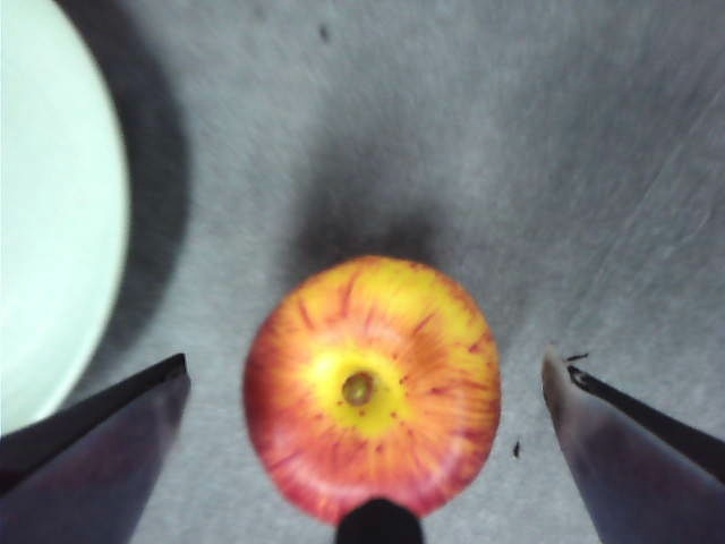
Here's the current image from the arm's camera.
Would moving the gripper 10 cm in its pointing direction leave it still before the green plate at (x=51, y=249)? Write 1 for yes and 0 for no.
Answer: 0
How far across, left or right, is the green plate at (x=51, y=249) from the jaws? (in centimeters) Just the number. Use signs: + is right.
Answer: -11.2
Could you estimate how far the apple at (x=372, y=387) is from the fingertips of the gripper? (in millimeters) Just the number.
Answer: 10
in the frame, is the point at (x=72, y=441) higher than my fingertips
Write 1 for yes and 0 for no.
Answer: 0
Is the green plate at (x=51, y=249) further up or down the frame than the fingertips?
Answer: up
